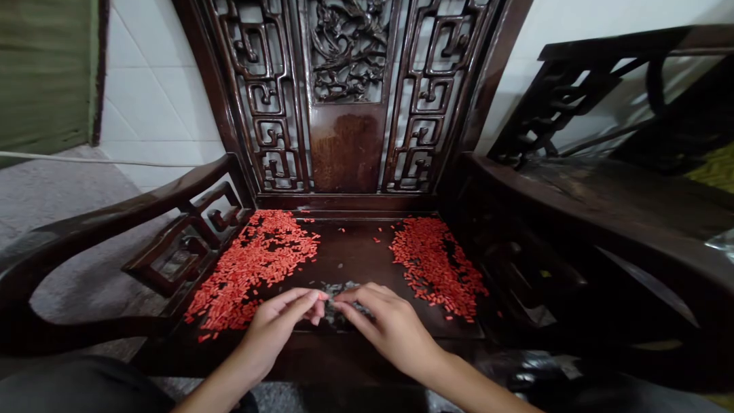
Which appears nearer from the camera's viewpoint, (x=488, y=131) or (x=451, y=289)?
(x=451, y=289)

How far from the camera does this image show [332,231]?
1.840ft

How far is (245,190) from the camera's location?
0.561 meters

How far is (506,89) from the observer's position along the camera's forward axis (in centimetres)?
56.7

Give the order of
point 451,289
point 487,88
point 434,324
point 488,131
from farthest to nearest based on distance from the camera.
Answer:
point 488,131 → point 487,88 → point 451,289 → point 434,324

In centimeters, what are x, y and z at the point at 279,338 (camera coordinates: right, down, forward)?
(-10.0, 20.3, 21.9)

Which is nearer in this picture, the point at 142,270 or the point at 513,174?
the point at 142,270

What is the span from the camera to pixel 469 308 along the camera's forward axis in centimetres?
39.1

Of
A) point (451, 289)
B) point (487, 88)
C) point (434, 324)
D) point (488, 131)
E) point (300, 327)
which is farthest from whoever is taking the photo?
point (488, 131)

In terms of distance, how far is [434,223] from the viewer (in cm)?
61.8

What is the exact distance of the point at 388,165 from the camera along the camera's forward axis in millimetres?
559

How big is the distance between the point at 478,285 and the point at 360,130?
49.4 cm

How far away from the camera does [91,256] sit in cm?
49.1

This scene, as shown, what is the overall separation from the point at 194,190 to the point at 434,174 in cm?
55.0

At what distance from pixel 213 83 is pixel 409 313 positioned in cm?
64.7

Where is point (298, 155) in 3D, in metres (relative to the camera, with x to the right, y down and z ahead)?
(-0.174, -0.168, 0.526)

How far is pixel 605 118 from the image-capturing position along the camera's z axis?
644 mm

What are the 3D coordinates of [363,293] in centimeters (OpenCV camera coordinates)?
(-0.5, 14.2, 25.3)

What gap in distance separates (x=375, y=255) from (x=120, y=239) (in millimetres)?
864

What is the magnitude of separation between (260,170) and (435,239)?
50.8 centimetres

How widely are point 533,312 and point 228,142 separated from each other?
750 millimetres

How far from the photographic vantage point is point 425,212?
66.6cm

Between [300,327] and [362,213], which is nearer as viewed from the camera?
[300,327]
